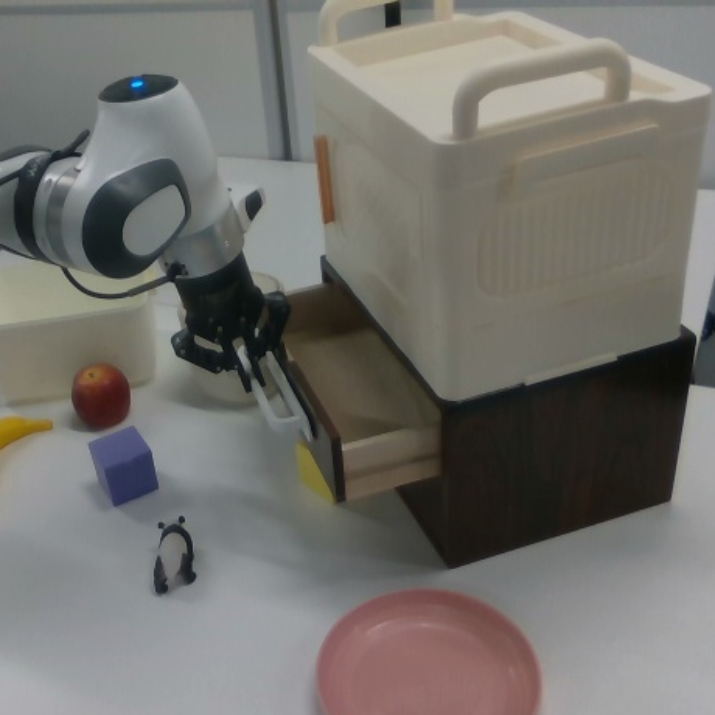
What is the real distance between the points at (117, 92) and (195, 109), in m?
0.068
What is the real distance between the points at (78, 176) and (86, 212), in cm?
3.8
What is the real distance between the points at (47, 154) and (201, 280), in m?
0.181
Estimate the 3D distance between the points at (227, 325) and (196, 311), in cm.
4.9
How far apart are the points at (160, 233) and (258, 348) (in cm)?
23.5
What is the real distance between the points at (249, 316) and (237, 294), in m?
0.053
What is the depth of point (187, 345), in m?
0.964
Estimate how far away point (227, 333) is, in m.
0.952
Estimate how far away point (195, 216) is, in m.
0.838
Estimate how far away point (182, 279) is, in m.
0.904
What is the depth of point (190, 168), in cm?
80.9
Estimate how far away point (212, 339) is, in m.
0.962
